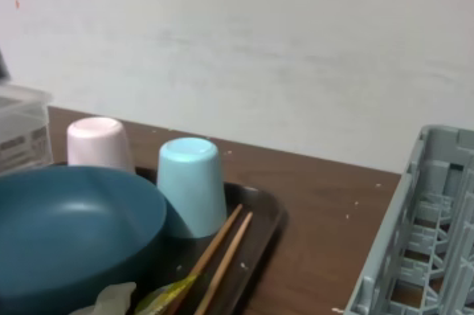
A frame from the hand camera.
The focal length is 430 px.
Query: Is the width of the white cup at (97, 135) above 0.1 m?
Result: Nope
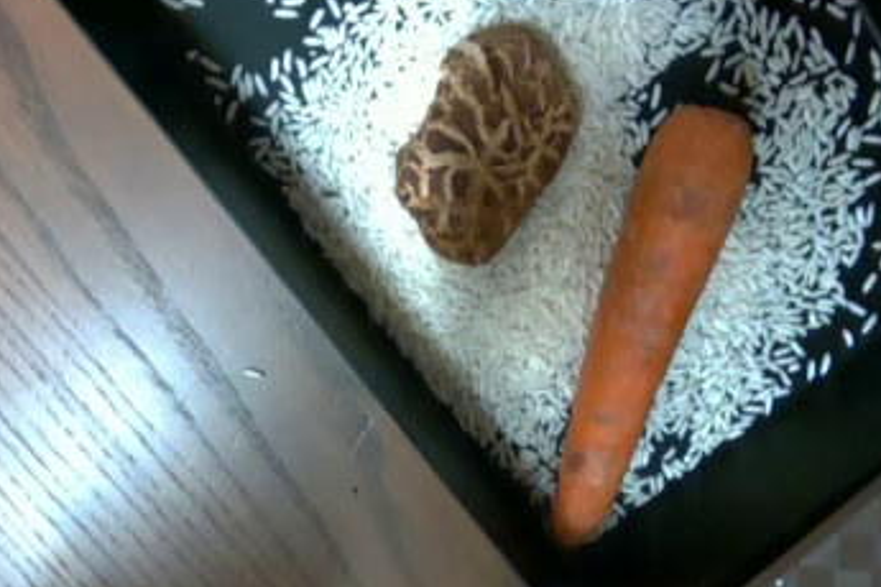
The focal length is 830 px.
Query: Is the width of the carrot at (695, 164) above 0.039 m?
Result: Nope
